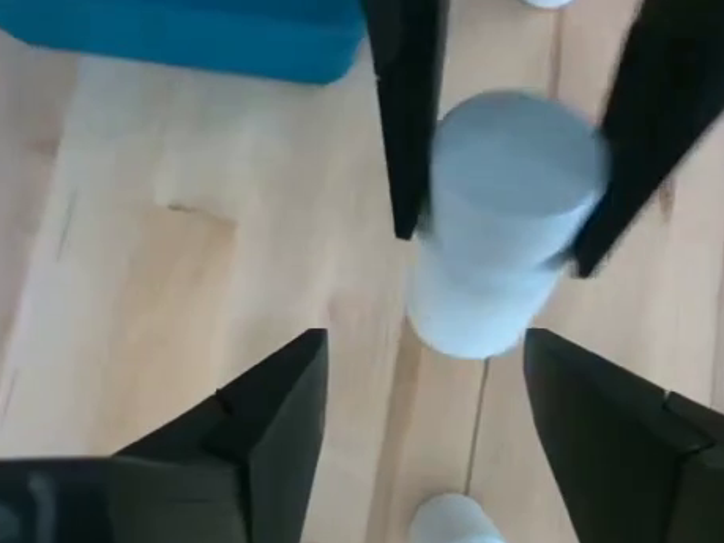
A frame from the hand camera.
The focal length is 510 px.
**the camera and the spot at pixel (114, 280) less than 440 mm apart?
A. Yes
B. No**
A. Yes

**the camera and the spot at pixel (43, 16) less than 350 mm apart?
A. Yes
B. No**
A. Yes

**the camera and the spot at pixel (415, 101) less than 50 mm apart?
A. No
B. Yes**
A. No

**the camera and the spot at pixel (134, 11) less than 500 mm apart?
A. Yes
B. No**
A. Yes

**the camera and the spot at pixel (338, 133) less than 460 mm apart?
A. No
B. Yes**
B. Yes

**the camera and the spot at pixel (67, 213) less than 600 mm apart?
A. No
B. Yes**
B. Yes

